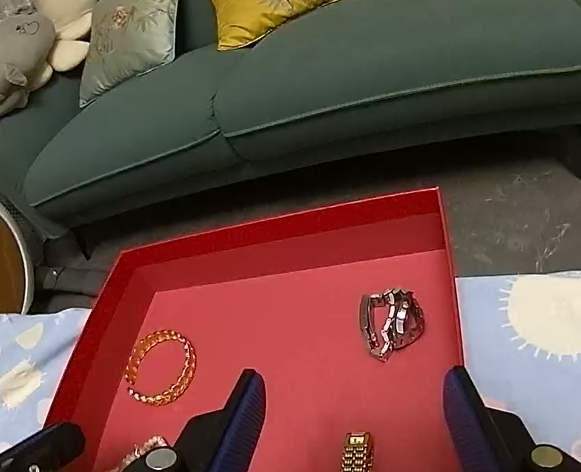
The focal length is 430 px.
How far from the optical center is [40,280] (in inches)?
46.93

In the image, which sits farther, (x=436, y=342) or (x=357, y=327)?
(x=357, y=327)

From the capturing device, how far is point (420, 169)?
96.3cm

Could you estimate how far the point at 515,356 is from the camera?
0.18 meters

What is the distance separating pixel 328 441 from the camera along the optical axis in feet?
0.64

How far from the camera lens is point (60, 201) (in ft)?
3.33

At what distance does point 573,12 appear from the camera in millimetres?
524

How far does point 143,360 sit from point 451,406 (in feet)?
0.80

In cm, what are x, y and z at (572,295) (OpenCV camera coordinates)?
(15.1, 3.1, 19.1)

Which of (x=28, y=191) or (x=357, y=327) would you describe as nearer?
(x=357, y=327)

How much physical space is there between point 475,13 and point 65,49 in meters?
1.27

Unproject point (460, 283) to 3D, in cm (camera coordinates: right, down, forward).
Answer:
(9.8, 2.7, 23.2)

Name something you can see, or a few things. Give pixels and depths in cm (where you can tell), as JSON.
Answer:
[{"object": "gold bangle", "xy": [163, 366]}, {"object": "red tray", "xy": [282, 244], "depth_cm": 27.7}, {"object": "silver watch", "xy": [393, 323], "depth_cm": 21.5}, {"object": "pearl necklace", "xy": [138, 455]}]

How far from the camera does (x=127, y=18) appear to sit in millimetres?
1082

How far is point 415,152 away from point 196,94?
54.8cm

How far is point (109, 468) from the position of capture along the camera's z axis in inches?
8.98

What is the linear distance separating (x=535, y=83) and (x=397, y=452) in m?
0.62
